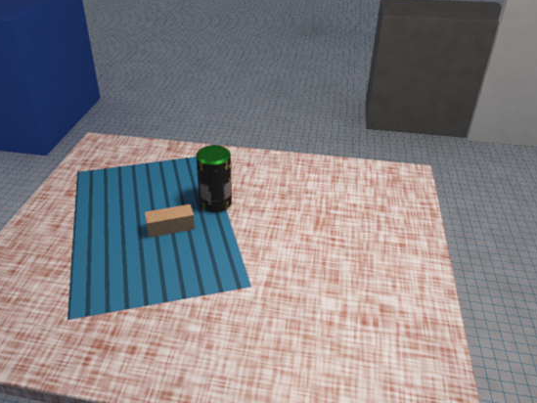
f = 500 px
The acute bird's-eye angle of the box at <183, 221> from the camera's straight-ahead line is 71°.
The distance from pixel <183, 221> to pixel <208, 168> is 109 mm.
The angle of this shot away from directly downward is 52°.
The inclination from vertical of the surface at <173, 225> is 0°.
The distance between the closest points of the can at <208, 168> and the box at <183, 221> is 32 mm.
